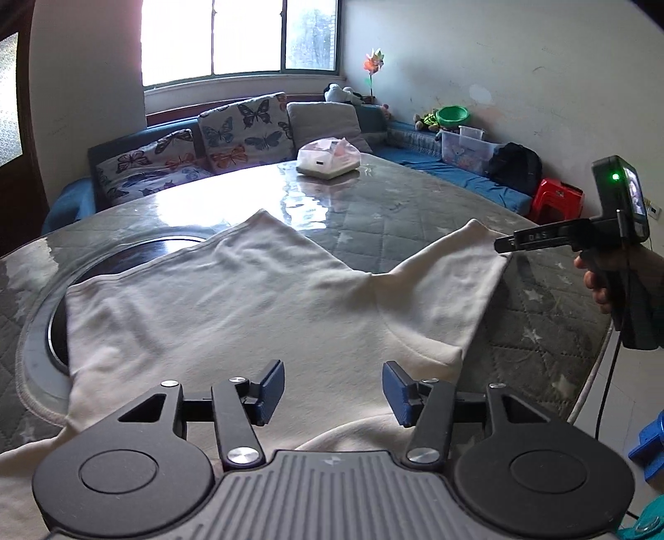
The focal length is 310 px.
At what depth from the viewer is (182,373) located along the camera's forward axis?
201mm

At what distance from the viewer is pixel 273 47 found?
2243 mm

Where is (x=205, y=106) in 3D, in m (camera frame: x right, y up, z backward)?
(-0.996, 1.432, -1.921)

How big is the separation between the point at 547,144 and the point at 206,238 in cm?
218.1

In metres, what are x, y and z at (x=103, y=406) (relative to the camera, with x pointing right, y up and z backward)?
(-0.162, -0.080, -0.161)

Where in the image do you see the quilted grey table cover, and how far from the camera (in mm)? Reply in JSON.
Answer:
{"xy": [415, 216], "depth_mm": 436}

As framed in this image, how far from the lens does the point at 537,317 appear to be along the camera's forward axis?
26.5 centimetres

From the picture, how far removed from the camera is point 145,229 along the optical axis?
401mm

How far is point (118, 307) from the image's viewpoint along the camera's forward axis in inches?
10.08

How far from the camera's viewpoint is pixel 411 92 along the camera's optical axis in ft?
7.276

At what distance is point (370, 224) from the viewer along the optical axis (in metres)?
0.408

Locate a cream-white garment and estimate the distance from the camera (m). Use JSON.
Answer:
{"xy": [248, 299], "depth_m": 0.271}

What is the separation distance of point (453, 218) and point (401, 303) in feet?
0.822

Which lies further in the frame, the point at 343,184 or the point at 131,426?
the point at 343,184

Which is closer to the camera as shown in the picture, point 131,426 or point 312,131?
point 131,426

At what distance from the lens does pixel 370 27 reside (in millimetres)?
2164

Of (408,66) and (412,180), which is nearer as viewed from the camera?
(412,180)

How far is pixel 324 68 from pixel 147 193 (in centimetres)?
249.0

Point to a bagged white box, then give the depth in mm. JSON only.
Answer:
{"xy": [327, 158], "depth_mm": 546}

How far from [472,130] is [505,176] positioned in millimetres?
396
